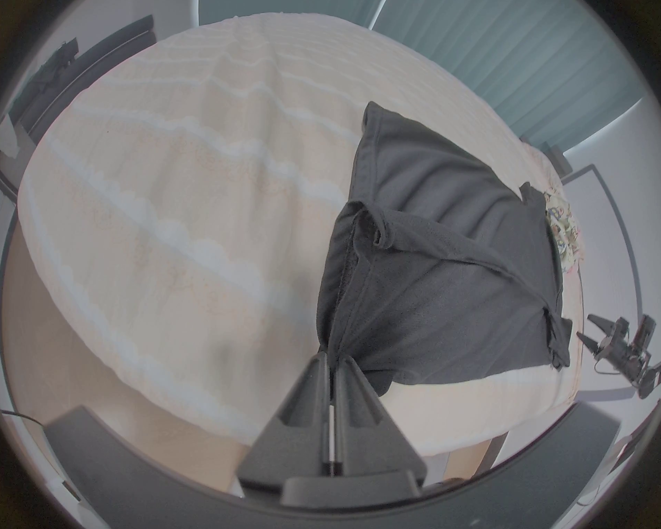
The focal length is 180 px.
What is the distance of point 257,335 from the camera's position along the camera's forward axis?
0.287ft

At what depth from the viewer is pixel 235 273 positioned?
0.091 m

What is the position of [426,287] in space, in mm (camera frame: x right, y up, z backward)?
(69, -17, -120)

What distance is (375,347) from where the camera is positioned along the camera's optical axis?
4.00 inches

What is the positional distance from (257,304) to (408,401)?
0.387 feet

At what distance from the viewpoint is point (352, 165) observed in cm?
13.1

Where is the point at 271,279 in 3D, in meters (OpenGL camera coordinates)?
(-0.032, -0.008, -0.096)

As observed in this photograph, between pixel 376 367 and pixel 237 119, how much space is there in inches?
8.34

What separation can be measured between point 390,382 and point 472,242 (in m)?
0.142

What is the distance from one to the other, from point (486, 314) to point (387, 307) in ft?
0.375

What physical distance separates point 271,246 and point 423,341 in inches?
4.53

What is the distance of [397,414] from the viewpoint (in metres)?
0.095

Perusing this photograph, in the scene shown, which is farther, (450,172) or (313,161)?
(450,172)

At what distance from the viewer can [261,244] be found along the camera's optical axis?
0.098 m

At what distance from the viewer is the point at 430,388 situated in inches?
4.14

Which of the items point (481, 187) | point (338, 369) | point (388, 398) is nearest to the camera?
point (338, 369)

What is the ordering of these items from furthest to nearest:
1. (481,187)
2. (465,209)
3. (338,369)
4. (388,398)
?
1. (481,187)
2. (465,209)
3. (388,398)
4. (338,369)

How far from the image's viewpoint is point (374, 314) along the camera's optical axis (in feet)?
0.344

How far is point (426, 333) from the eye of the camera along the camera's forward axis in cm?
11.0

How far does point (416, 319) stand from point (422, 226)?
0.067 metres

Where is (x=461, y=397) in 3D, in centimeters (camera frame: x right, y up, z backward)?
(11.4, -11.5, -11.1)

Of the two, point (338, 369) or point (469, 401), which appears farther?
point (469, 401)

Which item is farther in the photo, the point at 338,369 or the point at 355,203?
the point at 355,203
